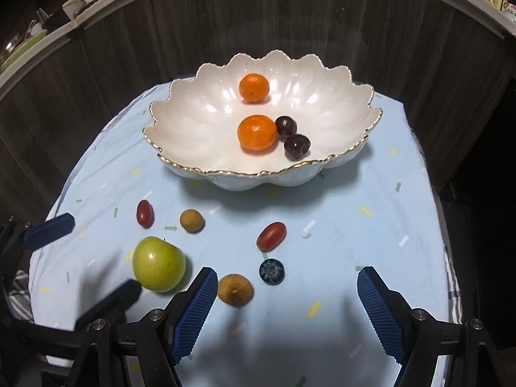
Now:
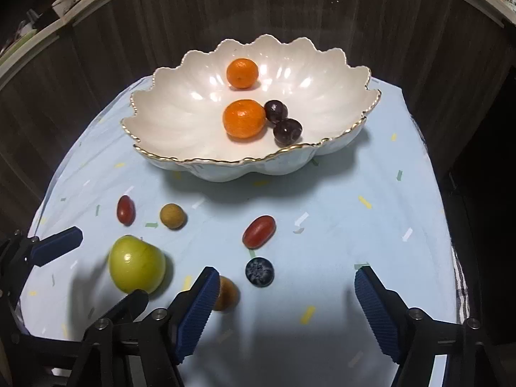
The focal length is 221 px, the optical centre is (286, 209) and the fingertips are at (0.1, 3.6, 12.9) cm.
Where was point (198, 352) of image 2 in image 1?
[205, 347]
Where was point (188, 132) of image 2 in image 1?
[204, 143]
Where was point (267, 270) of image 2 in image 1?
[279, 270]
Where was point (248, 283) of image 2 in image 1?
[262, 281]
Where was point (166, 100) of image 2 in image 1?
[183, 111]
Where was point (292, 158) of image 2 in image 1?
[302, 172]
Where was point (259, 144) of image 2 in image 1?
[270, 156]
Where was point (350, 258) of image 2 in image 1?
[352, 262]
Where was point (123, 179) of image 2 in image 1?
[141, 185]
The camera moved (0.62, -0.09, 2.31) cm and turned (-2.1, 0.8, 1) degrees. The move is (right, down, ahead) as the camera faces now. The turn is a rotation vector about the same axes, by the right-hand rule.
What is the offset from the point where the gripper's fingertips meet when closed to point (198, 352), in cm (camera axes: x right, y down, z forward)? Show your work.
Same point in image 1: (205, 347)
Lens distortion: too large to triangulate
Depth ≈ 12.9 cm
Right of the camera ≈ -6.6 cm
Down from the camera ≈ 10.6 cm
From the fingertips = (right, down, depth) − fingertips = (-6.6, 10.6, 12.9) − (0.1, 3.6, 12.9) = (-6.7, 7.0, 0.0) cm
Between the fingers? no
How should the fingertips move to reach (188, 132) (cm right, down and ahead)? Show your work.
Same point in image 1: (204, 143)
Lens distortion: too large to triangulate
Depth ≈ 24.1 cm
Right of the camera ≈ -12.2 cm
Down from the camera ≈ -9.6 cm
From the fingertips = (right, down, depth) − fingertips = (-12.2, -9.6, 24.1) − (0.1, 3.6, 12.9) = (-12.3, -13.2, 11.2) cm
Between the fingers? no
